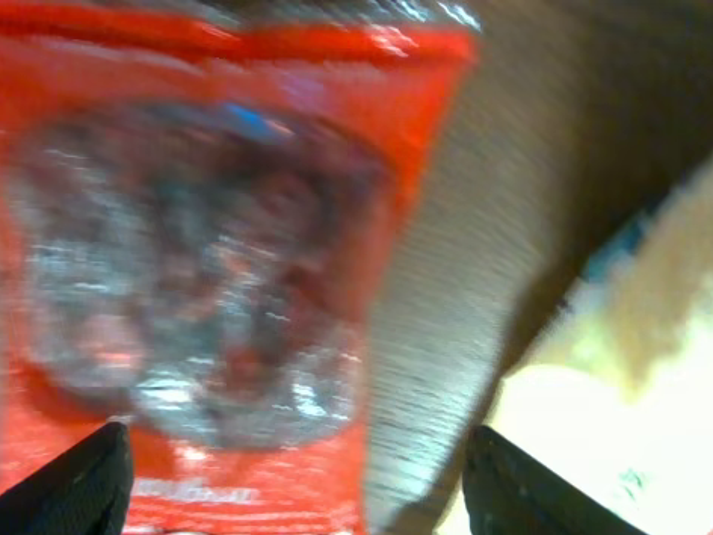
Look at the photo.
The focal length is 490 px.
Depth of the bag @ (197, 136) from the viewer? Use a full sentence.
=> The depth of the bag @ (197, 136) is 4.8 in.
Going by the picture from the wrist, should the gripper shift up or shift down to point at the bag @ (197, 136)? Use a full sentence.
=> To line up on the bag @ (197, 136), the camera view shows the gripper should go up.
I need to center on the bag @ (197, 136). Shift left or right? Use a full sentence.
=> With the gripper as reference, the bag @ (197, 136) sits to the left.
